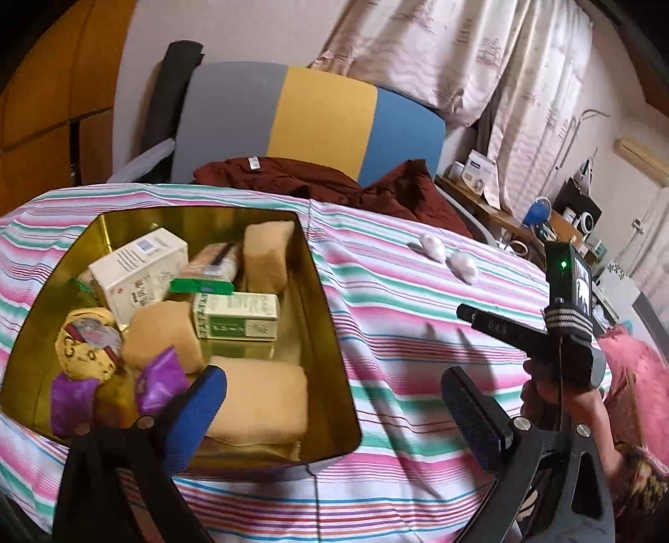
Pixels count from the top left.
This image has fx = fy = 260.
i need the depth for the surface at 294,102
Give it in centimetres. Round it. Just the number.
76
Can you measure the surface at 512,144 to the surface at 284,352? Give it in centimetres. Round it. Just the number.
160
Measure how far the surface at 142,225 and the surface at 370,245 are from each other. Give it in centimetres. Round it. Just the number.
34
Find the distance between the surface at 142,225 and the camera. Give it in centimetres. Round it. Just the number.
26
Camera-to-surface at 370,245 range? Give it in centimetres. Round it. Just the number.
41
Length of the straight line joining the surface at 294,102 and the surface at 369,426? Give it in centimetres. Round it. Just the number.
102
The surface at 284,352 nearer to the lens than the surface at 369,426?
no
